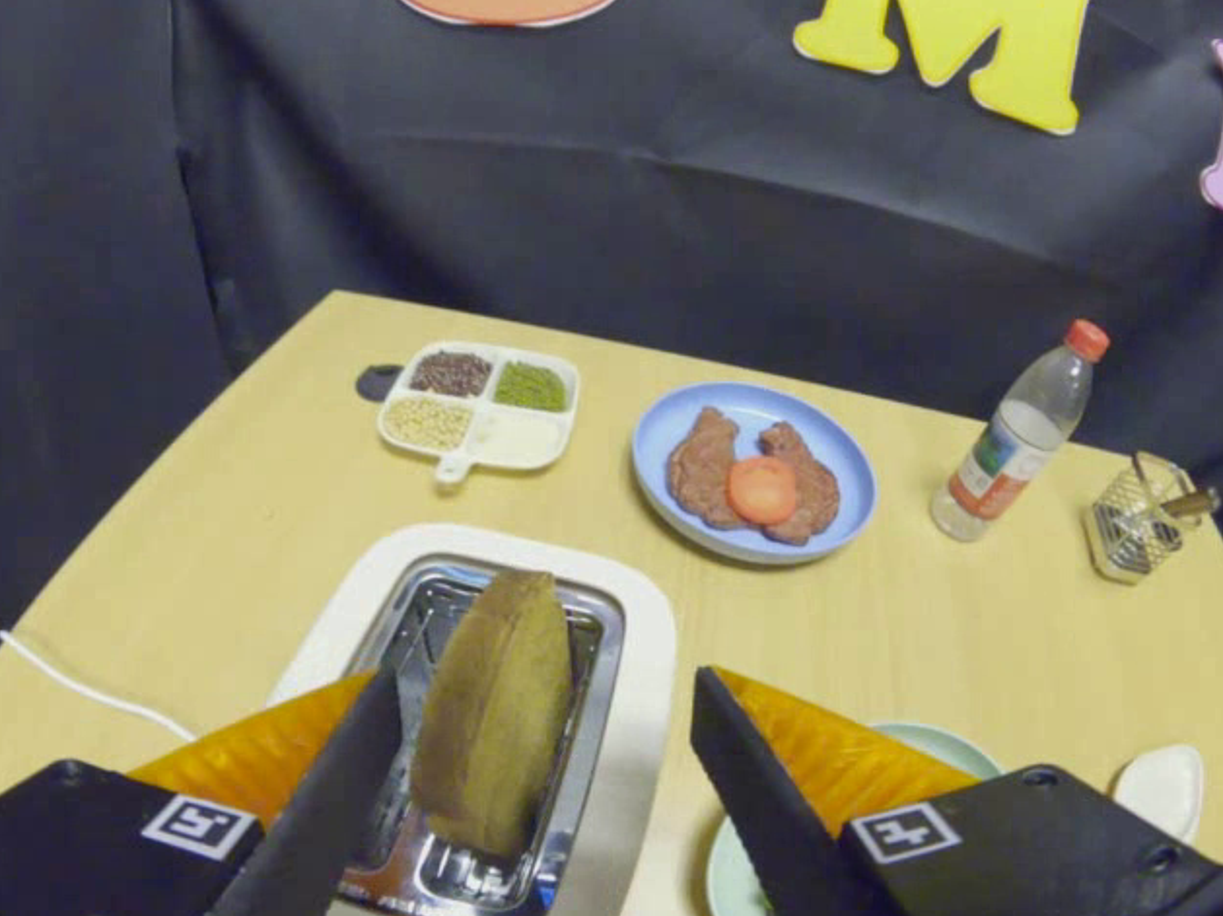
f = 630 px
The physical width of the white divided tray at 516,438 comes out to 15.8 cm.
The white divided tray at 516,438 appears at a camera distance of 49.3 cm.
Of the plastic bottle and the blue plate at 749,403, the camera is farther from the blue plate.
